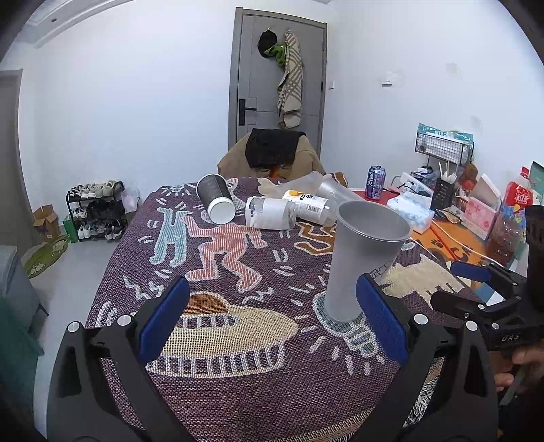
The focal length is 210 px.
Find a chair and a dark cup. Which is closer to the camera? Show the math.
Chair: at (272, 153), depth ≈ 109.6 cm
Dark cup: at (216, 199), depth ≈ 44.7 cm
Depths: 44.7 < 109.6
Closer: dark cup
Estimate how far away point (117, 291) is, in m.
0.239
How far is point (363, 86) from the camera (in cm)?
120.3
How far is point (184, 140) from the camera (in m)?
1.604
